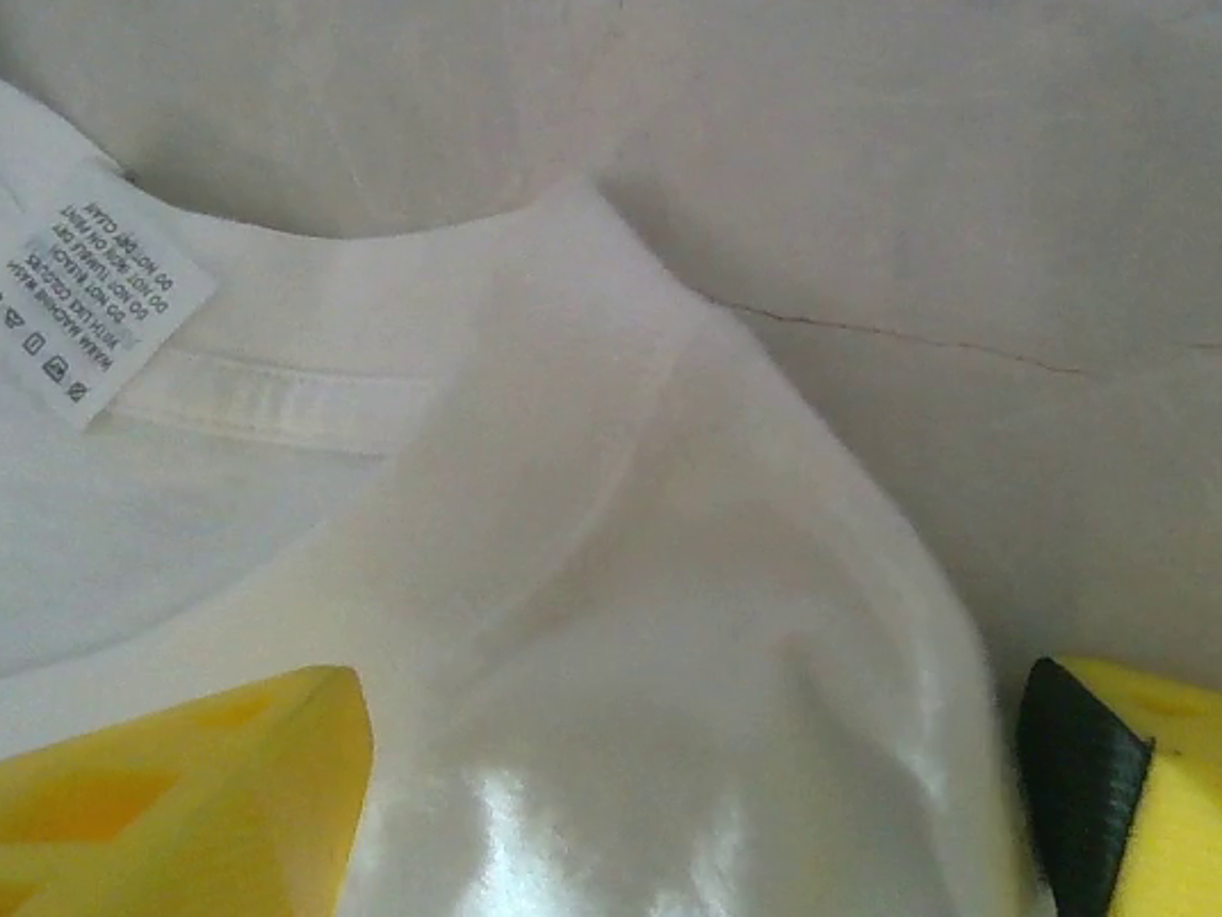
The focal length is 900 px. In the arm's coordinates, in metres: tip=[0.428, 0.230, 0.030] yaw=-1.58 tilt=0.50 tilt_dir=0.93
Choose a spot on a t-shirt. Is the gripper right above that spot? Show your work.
T-shirt: at (648, 601)
Spot straight below the gripper: (698, 706)
Offset right in the picture: about -0.007 m
Offset up in the picture: about 0.009 m
Picture right, in the arm's axes = (cos(yaw), sin(yaw)) = (cos(-1.58), sin(-1.58)) = (-0.009, -1.000)
Picture up, in the arm's axes = (-sin(yaw), cos(yaw)) = (1.000, -0.009)
Move = offset right * picture right + offset up * picture up = -0.007 * (-0.009, -1.000) + 0.009 * (1.000, -0.009) = (0.009, 0.007) m
Goal = tip + move = (0.428, 0.230) + (0.009, 0.007) = (0.437, 0.237) m
Length of the move = sqrt(0.009^2 + 0.007^2) = 0.011 m
Lined up (within 0.02 m)? 0.011 < 0.02, so yes
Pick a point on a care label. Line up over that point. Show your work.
Care label: at (99, 311)
Spot straight below the gripper: (698, 706)
Offset right in the picture: about -0.098 m
Offset up in the picture: about 0.038 m
Picture right, in the arm's axes = (cos(yaw), sin(yaw)) = (cos(-1.58), sin(-1.58)) = (-0.009, -1.000)
Picture up, in the arm's axes = (-sin(yaw), cos(yaw)) = (1.000, -0.009)
Move = offset right * picture right + offset up * picture up = -0.098 * (-0.009, -1.000) + 0.038 * (1.000, -0.009) = (0.039, 0.098) m
Goal = tip + move = (0.428, 0.230) + (0.039, 0.098) = (0.467, 0.328) m
Length of the move = sqrt(0.039^2 + 0.098^2) = 0.105 m
Lined up before the move (within 0.02 m)? 0.105 >= 0.02, so no
